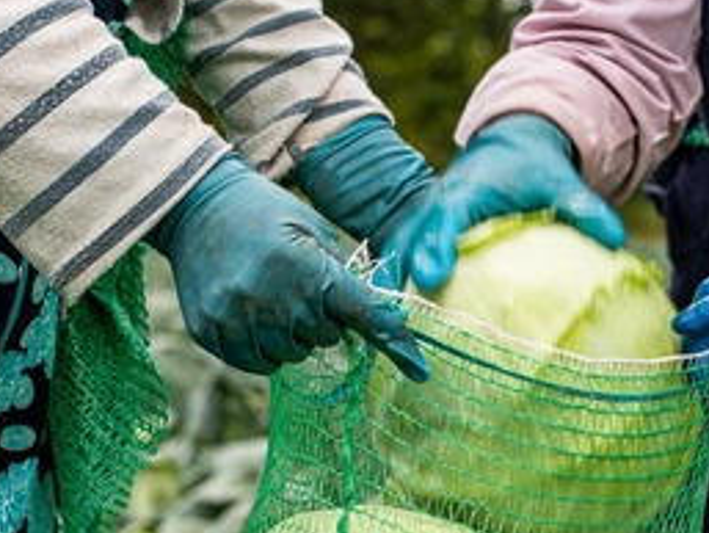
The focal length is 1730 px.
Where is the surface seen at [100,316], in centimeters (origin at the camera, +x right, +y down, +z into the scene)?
(-26, 5, 182)

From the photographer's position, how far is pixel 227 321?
138cm

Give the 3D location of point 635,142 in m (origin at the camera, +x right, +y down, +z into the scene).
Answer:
(0.33, -0.14, 2.01)

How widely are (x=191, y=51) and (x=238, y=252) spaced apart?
0.62 metres

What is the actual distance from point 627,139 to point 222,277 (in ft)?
2.47

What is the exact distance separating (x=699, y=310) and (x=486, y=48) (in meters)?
10.8

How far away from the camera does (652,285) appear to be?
64.5 inches

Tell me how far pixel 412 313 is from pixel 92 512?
590 mm

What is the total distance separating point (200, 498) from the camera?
445 centimetres

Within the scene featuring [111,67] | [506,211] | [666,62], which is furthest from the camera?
[666,62]

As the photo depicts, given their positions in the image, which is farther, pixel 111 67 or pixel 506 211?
pixel 506 211

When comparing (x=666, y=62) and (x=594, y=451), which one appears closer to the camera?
(x=594, y=451)

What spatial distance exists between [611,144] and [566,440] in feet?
1.85

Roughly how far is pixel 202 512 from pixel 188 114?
318 cm

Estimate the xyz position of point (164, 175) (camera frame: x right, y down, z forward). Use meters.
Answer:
(-0.15, -0.07, 1.41)

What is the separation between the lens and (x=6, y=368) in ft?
5.48

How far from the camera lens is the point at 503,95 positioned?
1905 millimetres

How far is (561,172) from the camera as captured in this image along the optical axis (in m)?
1.72

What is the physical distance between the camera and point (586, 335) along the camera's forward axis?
1.54m

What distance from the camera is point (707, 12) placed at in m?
2.01

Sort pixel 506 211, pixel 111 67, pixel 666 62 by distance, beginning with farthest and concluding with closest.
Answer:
pixel 666 62
pixel 506 211
pixel 111 67

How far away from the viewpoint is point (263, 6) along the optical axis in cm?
191

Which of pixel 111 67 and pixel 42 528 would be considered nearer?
pixel 111 67
